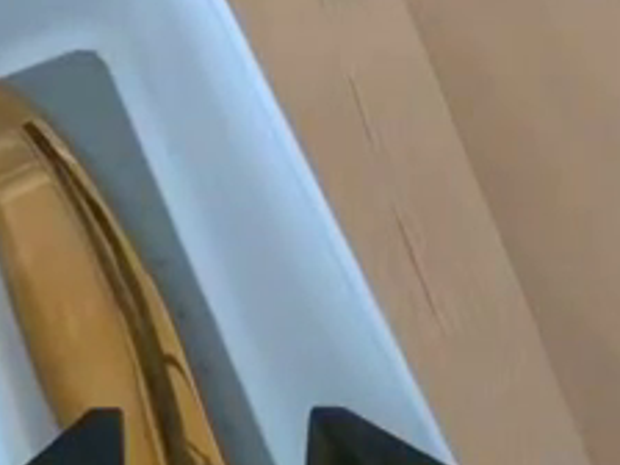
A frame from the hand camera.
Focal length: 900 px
true distance pixel (482, 267) to pixel (355, 363): 6.1 cm
lens-to-pixel (125, 15) distance: 18.8 cm
pixel (355, 363) z-depth: 13.8 cm
distance camera to pixel (294, 53): 21.0 cm
